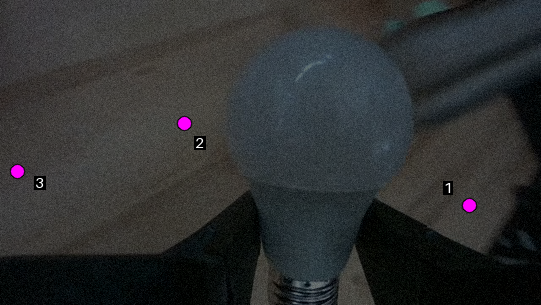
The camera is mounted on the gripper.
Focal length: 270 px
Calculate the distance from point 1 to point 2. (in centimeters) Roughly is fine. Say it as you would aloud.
forty-one centimetres
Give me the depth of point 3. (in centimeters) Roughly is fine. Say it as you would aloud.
seventeen centimetres
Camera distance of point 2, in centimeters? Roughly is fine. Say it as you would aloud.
twenty-two centimetres
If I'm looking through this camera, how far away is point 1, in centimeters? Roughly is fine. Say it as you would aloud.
forty centimetres
